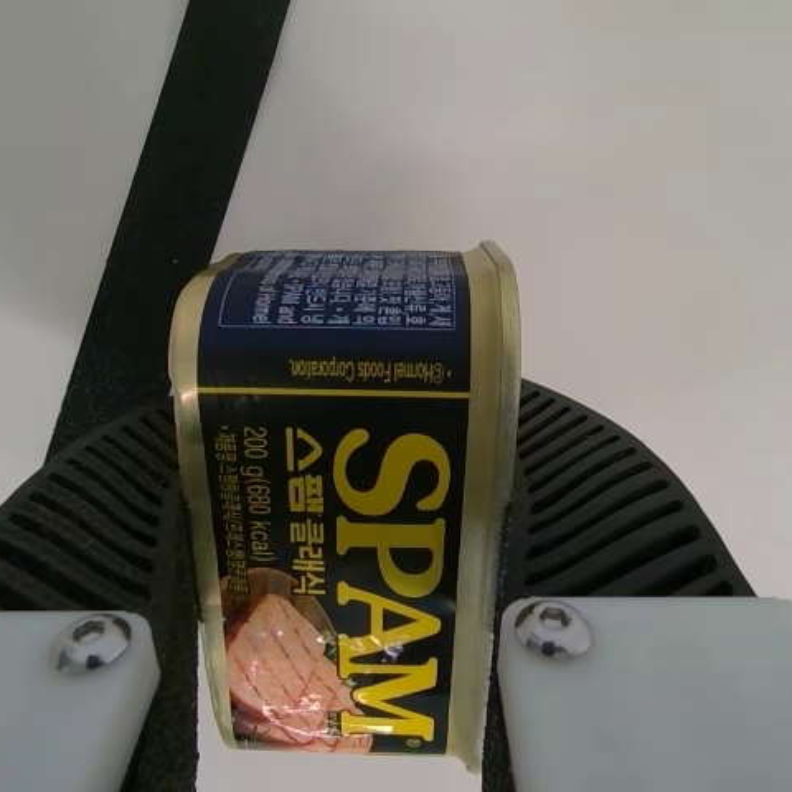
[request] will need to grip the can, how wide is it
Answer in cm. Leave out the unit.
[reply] 4.5
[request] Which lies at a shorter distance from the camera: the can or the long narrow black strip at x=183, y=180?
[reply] can
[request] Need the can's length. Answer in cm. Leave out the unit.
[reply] 8.2
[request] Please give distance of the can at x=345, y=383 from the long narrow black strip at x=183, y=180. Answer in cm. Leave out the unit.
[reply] 10.9
